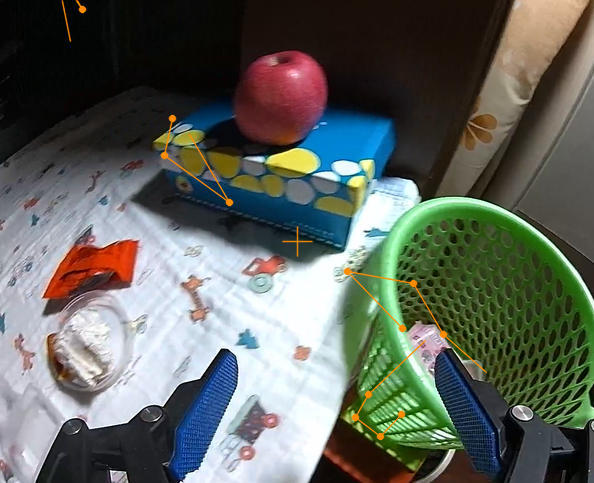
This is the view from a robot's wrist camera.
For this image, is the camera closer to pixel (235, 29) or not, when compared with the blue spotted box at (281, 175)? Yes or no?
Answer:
no
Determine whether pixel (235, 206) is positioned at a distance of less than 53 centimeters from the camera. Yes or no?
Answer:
yes
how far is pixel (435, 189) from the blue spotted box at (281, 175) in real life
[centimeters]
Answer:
25.2 centimeters
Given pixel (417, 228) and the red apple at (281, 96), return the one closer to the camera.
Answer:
the red apple at (281, 96)
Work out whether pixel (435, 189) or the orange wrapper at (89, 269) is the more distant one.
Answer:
pixel (435, 189)
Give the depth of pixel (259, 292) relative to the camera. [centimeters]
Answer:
26.2 centimeters
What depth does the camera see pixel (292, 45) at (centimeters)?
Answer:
32.9 centimeters
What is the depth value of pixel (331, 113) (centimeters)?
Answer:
32.1 centimeters
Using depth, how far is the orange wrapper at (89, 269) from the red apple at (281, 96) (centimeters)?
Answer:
23.0 centimeters
